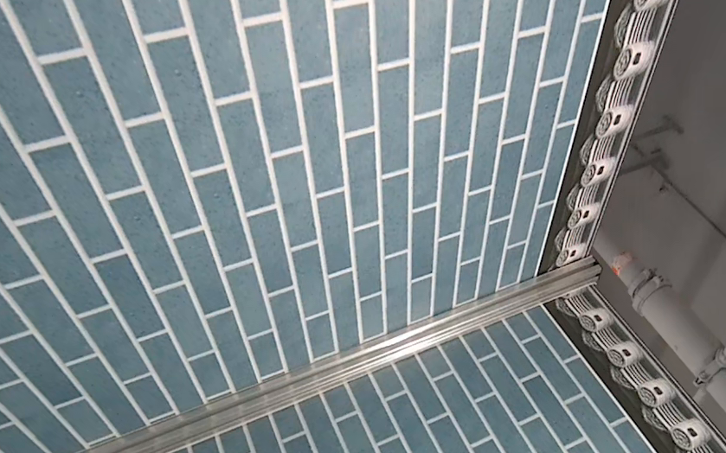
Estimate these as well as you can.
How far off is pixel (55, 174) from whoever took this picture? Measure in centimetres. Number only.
57.6
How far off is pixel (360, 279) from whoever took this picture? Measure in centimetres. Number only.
80.2
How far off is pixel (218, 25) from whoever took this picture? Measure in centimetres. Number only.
55.8
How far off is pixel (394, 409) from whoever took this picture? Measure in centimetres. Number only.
82.0
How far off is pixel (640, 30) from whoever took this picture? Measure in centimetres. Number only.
72.3
